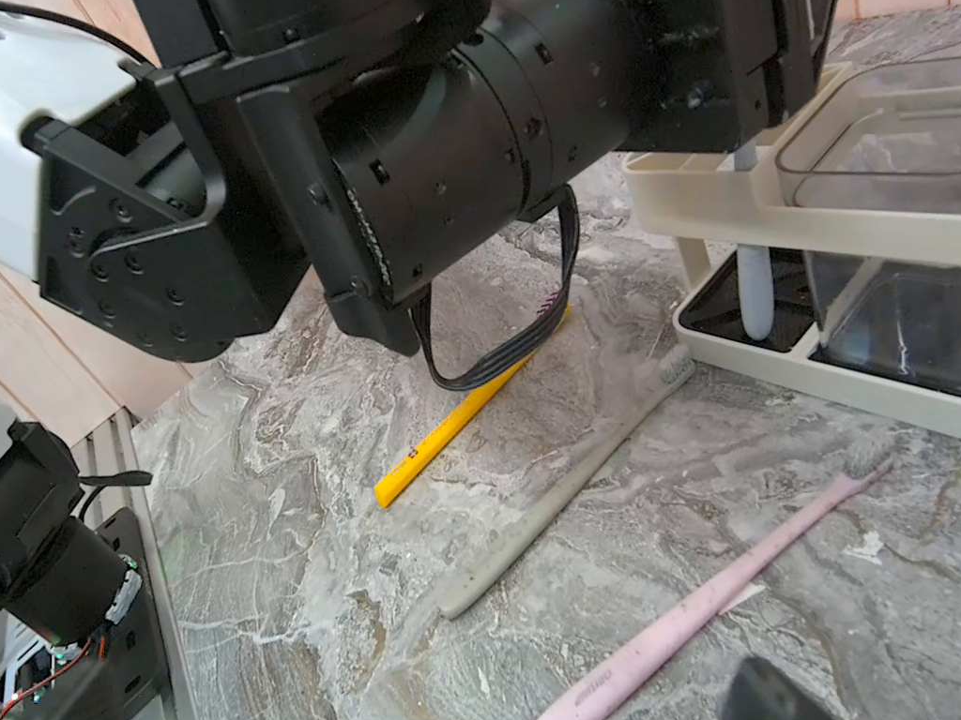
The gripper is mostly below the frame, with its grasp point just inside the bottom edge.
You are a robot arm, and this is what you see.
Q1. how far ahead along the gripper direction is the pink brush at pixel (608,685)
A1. 101 millimetres in the pointing direction.

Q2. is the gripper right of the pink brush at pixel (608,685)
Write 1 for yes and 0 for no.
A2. 0

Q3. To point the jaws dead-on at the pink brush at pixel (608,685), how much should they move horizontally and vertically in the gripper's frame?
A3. It's 70 millimetres to the right and 134 millimetres down in the gripper's frame.

